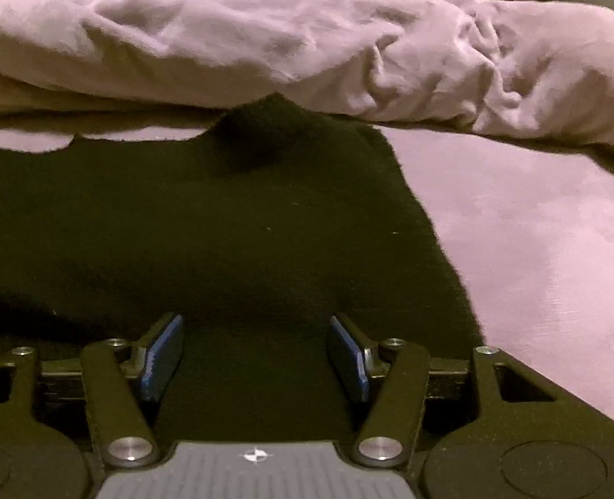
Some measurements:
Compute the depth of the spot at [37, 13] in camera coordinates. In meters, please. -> 0.344 meters
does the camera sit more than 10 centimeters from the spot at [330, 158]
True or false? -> true
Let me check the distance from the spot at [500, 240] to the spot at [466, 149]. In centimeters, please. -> 16.6 centimeters
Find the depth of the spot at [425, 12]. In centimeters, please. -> 42.9 centimeters
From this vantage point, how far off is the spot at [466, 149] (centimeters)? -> 39.5 centimeters
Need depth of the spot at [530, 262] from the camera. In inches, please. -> 9.5 inches
